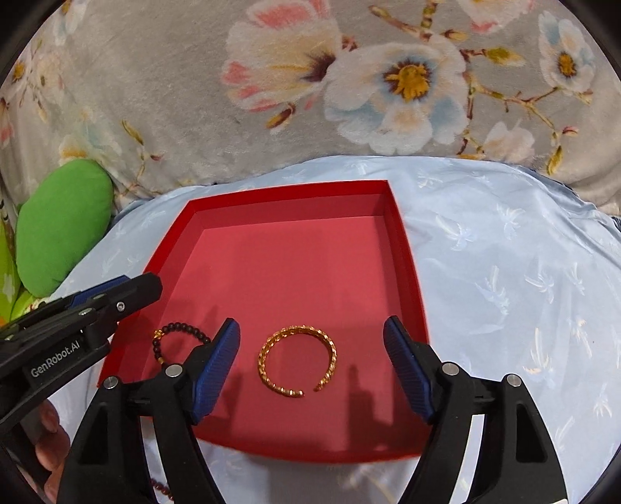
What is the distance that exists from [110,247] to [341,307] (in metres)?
0.406

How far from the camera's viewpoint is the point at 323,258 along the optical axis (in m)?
0.237

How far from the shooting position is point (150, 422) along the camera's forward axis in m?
0.134

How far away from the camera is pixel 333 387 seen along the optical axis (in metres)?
0.153

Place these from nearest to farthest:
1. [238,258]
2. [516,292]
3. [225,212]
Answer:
[516,292] → [238,258] → [225,212]

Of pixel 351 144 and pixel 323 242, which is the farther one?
pixel 351 144

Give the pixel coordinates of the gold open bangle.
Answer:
(297, 361)

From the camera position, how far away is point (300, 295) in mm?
213

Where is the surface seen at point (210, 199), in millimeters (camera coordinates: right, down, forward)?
(-122, -74, 265)

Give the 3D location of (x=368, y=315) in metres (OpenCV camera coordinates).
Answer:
(0.046, 0.045, 0.188)

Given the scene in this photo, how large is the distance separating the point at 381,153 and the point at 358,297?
0.269m

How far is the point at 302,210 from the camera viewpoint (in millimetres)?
269

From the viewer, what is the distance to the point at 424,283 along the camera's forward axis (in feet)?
0.648

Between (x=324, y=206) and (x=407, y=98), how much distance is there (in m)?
0.209

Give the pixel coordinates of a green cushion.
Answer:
(62, 229)

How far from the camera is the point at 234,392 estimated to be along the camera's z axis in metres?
0.157

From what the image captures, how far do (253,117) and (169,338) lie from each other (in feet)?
1.052

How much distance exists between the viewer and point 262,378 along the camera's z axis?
160 millimetres

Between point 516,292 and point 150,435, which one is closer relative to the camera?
point 150,435
